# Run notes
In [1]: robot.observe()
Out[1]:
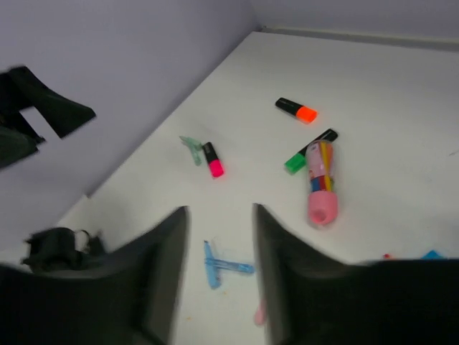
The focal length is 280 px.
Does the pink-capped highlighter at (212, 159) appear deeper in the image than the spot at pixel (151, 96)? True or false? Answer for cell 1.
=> False.
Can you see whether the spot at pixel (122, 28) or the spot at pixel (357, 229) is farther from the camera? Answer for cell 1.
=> The spot at pixel (122, 28).
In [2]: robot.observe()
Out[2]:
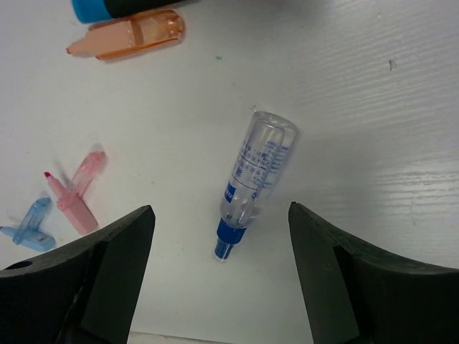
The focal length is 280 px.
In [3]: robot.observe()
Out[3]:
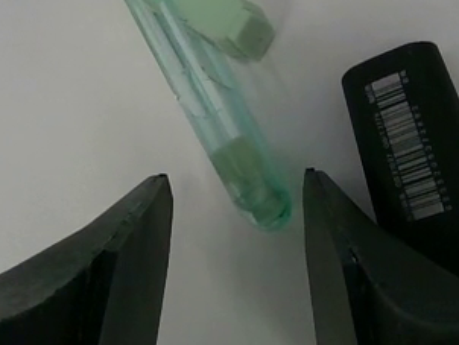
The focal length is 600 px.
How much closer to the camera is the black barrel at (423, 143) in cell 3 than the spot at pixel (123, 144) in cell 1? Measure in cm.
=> 68.3 cm.
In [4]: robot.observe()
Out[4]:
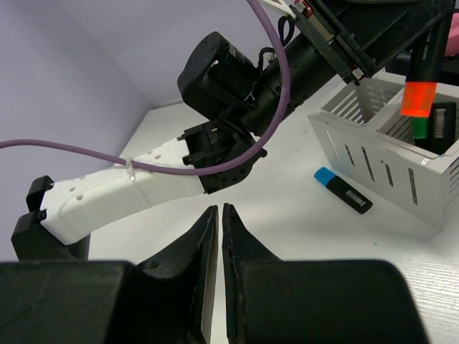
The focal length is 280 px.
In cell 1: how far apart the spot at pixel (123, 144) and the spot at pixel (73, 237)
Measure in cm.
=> 34.6 cm.
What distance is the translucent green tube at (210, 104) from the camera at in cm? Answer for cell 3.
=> 14.6 cm.
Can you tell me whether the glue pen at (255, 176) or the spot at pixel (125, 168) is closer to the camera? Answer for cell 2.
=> The glue pen at (255, 176).
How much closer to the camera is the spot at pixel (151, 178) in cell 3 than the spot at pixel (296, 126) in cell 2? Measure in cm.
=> 5.9 cm.
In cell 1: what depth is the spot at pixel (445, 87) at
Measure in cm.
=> 44.6 cm.
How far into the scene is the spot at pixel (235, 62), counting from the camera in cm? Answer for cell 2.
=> 20.1 cm.
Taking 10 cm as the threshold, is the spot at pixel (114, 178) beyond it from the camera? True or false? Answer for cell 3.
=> True.
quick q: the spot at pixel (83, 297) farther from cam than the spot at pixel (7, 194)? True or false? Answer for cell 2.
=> False.
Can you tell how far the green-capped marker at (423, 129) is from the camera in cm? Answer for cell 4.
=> 32.2 cm.
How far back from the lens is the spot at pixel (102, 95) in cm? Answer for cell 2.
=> 25.4 cm.
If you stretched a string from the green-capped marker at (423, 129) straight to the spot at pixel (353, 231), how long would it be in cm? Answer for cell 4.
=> 16.0 cm.
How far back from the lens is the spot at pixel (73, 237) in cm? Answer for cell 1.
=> 52.6 cm.
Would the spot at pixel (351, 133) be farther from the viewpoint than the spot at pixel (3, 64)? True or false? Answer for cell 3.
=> False.
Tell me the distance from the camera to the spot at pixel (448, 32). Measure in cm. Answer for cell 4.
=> 23.3 cm.
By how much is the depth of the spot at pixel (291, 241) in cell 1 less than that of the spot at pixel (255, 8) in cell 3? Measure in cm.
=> 5.2 cm.
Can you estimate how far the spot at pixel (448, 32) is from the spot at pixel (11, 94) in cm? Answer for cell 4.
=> 89.1 cm.
